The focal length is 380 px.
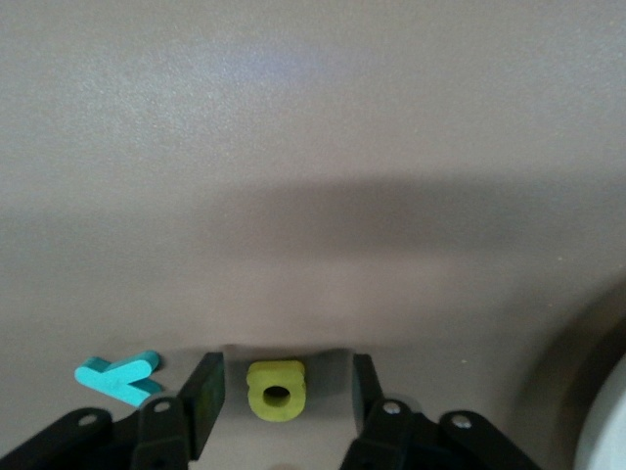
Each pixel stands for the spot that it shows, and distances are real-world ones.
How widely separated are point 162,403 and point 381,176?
10.9 cm

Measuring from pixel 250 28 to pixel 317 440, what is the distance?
0.569ft

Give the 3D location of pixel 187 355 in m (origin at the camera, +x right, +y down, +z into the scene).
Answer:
(-0.056, 0.052, 0.164)

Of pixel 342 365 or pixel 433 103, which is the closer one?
pixel 433 103

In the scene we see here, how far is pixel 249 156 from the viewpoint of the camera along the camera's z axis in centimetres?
14.6

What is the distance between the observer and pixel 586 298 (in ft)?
0.51

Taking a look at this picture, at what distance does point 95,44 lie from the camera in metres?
0.14

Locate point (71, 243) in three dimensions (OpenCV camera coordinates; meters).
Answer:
(-0.100, 0.003, 0.154)

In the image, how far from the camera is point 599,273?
15.3cm

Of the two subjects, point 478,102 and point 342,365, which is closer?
point 478,102

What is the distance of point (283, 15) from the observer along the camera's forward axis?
0.14 m

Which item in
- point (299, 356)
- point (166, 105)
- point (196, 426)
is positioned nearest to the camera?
point (196, 426)

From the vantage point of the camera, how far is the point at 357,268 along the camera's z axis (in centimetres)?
15.4

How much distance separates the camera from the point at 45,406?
170 millimetres

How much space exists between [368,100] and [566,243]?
98 mm

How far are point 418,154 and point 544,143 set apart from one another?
4.8 centimetres

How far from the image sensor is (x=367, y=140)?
144 millimetres

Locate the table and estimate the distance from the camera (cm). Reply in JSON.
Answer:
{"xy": [313, 147], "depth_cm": 14.5}
